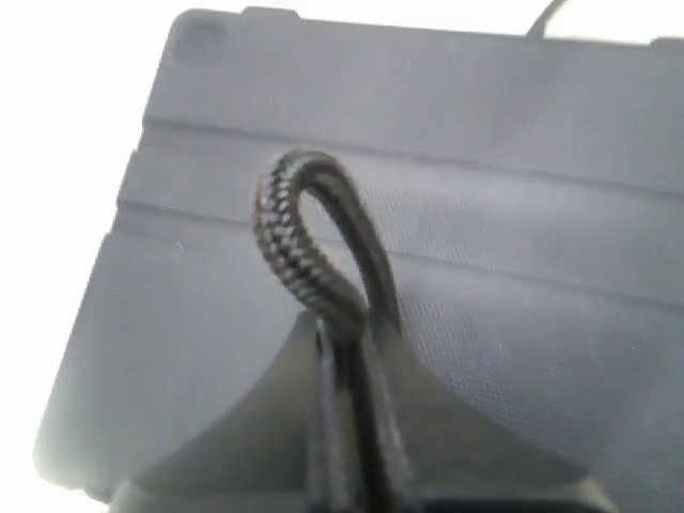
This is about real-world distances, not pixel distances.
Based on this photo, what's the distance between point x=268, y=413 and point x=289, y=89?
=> 18.1 centimetres
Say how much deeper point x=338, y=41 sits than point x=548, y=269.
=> 4.1 centimetres
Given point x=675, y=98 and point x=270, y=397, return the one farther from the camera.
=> Point x=675, y=98
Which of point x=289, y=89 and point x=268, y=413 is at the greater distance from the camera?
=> Point x=289, y=89
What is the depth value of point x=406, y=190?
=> 20.9 centimetres
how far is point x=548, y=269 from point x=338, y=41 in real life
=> 13.1 centimetres
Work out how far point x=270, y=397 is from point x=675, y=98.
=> 19.6 centimetres
